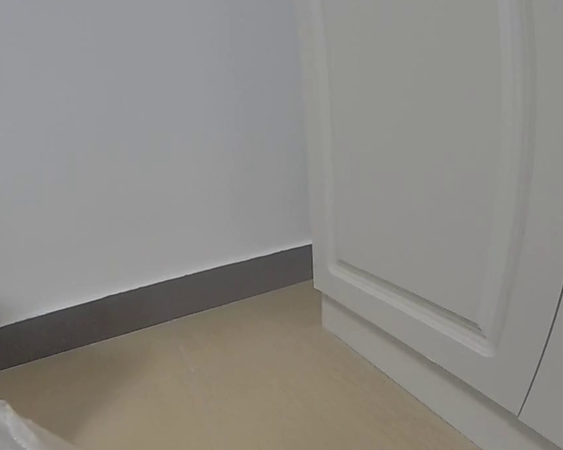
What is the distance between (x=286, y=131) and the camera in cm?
76.8

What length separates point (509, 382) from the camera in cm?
28.4

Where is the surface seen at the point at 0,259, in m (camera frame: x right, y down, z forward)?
(-0.525, 0.040, 0.518)

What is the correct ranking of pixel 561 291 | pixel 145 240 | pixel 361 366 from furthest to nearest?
pixel 145 240 > pixel 361 366 > pixel 561 291

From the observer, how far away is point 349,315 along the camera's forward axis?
21.53 inches

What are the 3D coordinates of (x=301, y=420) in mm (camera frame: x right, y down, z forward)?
(31, 258, 406)

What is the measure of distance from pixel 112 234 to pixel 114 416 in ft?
1.140

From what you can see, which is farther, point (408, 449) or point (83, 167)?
point (83, 167)

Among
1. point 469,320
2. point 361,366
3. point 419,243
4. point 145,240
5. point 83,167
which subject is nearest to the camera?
point 469,320

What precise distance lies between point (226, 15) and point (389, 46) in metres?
0.430

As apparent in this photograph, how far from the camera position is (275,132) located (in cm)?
75.5

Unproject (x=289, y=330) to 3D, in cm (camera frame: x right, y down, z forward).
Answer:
(1.8, 20.2, 63.4)

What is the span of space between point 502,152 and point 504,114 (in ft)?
0.106

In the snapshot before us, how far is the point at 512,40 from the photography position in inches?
9.66

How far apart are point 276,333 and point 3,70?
705mm

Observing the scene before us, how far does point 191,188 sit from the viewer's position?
2.254 feet

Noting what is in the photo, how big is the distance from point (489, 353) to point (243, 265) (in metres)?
0.557

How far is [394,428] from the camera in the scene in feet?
1.238

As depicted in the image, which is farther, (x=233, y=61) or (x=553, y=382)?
(x=233, y=61)

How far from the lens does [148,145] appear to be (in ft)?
2.072

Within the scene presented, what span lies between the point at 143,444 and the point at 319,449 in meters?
0.234

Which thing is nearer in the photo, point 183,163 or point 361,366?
point 361,366

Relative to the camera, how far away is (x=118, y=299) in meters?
0.640
